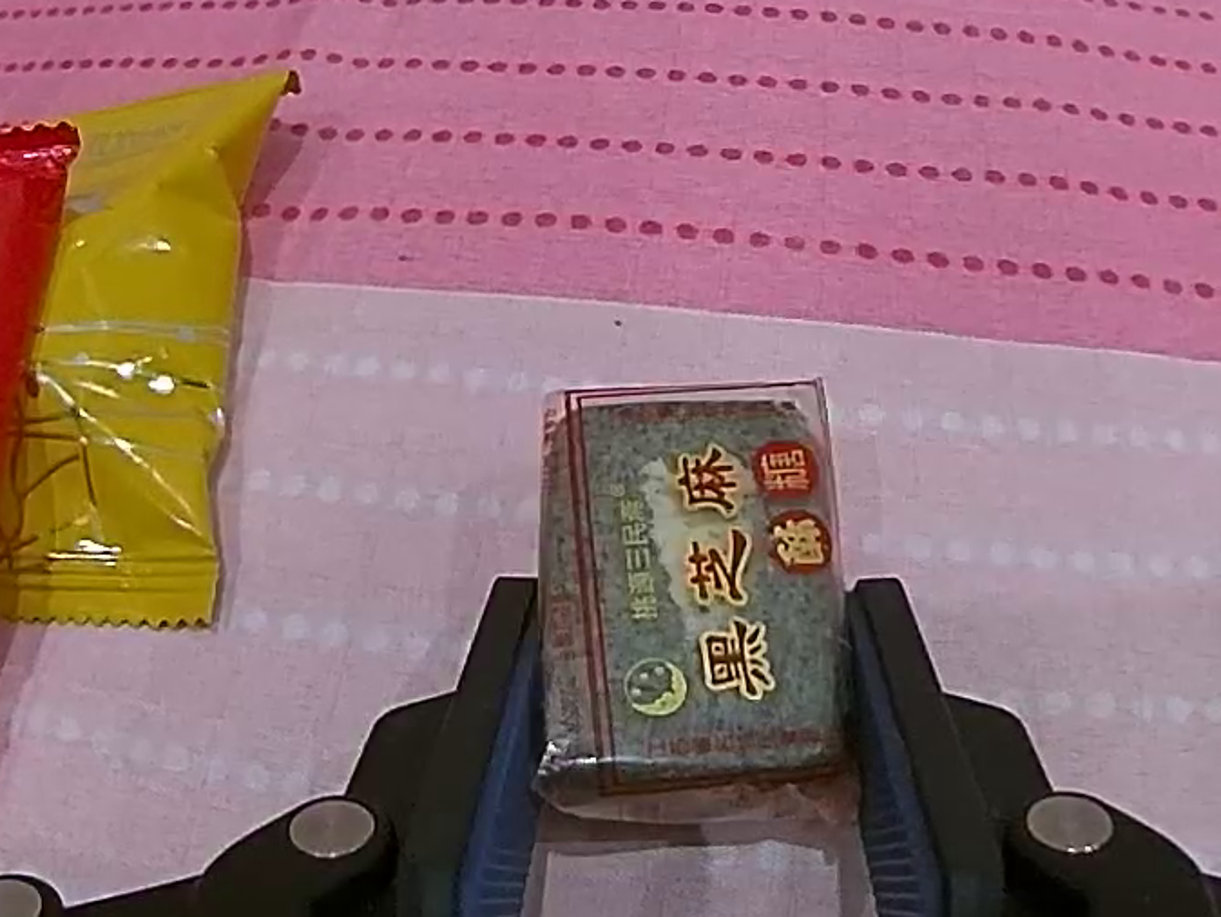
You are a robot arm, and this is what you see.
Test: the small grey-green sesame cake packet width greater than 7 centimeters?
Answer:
No
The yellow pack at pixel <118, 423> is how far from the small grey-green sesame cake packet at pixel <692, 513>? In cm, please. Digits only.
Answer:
7.9
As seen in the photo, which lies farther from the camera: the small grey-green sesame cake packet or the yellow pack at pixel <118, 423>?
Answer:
yellow pack
